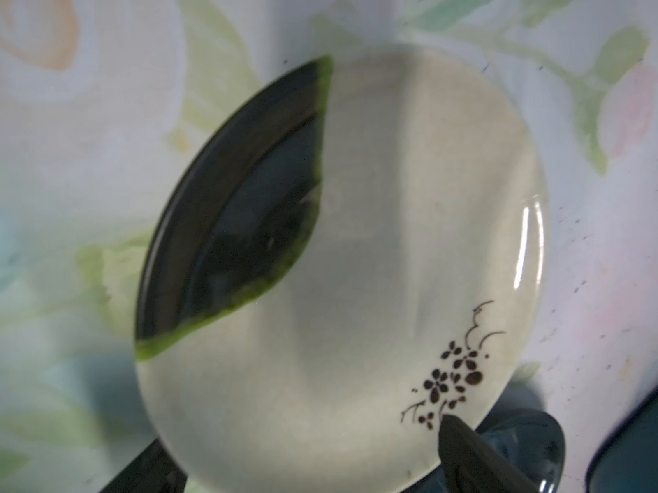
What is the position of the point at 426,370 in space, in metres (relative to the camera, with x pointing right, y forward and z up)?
(0.043, 0.123, -0.053)

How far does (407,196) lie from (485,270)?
0.180 ft

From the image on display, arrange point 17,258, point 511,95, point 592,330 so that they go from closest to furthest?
1. point 17,258
2. point 511,95
3. point 592,330

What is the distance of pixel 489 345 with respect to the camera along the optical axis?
0.129m

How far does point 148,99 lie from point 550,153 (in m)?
0.157

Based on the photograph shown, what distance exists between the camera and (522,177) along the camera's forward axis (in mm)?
122

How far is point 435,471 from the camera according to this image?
12.6cm

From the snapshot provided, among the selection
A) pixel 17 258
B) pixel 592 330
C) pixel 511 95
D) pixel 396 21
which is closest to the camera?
pixel 17 258

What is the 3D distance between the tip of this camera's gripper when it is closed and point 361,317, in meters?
0.040

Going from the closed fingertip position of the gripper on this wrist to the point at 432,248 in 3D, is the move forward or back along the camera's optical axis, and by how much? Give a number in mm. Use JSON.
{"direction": "forward", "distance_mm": 21}

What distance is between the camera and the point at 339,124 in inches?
3.29

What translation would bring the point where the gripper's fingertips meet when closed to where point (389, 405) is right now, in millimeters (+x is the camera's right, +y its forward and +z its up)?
(32, 27, -6)

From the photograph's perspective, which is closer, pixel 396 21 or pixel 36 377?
pixel 36 377

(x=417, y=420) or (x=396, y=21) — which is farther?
(x=417, y=420)

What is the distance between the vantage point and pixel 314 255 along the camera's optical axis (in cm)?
9.0

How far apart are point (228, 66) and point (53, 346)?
0.273 feet

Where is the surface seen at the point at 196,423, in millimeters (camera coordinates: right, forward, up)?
(-40, 76, -49)

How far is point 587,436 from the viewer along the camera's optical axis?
8.95 inches

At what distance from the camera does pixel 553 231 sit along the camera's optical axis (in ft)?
0.481

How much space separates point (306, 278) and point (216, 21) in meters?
0.068

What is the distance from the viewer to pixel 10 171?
0.060m

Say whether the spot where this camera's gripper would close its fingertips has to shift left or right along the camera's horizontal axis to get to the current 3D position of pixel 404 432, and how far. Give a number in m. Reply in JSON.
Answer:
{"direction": "right", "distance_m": 0.039}

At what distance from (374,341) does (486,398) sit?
0.066m

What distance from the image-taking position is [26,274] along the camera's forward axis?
63 millimetres

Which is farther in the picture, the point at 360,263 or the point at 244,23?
the point at 360,263

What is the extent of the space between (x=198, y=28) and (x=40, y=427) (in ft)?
0.357

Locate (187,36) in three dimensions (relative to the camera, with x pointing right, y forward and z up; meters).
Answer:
(-0.034, 0.069, 0.047)
